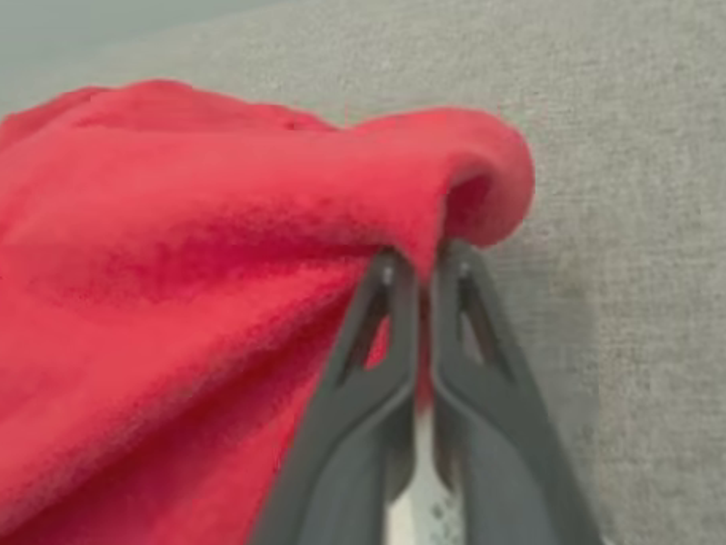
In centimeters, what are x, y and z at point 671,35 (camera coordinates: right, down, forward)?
(8.7, -6.6, 21.3)

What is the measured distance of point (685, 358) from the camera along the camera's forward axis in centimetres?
14.6

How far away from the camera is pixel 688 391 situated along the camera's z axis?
0.14m

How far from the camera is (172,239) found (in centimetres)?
13.6

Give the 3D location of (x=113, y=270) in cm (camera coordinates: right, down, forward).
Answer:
(-4.4, 0.0, 14.0)

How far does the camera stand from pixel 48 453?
130 mm

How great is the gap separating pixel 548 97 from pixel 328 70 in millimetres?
87

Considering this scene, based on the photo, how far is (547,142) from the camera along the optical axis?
19.7cm

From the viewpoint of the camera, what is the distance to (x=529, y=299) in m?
0.17

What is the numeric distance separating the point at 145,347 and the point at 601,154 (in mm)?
116

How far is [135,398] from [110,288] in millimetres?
22

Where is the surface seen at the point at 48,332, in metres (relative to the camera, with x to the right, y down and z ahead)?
(-0.055, 0.010, 0.140)

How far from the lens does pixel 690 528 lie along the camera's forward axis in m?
0.13

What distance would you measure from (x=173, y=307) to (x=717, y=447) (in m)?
0.10

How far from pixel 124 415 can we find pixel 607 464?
8.2 cm

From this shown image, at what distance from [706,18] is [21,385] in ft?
0.64

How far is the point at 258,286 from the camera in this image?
13.4 centimetres

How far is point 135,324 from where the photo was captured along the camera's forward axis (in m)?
0.14
